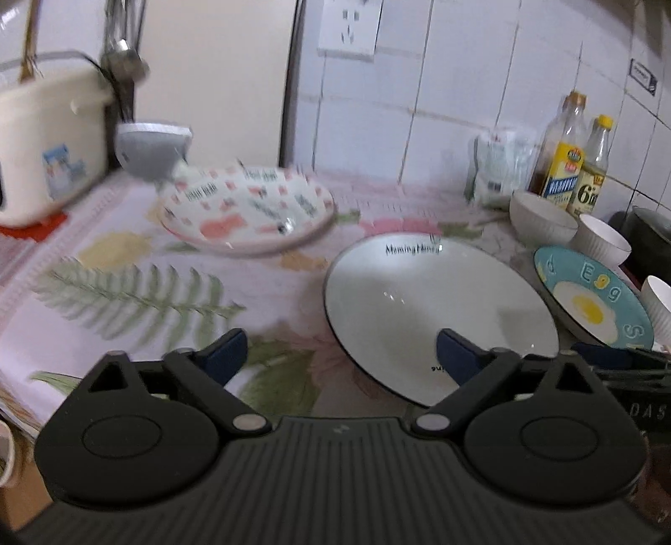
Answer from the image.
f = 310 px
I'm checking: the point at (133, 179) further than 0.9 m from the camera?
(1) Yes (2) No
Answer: 2
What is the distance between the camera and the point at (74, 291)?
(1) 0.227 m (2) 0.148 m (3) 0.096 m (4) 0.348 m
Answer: 1
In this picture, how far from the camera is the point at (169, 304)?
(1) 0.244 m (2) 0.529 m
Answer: 1
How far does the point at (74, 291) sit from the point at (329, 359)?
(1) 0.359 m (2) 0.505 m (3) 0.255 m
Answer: 3
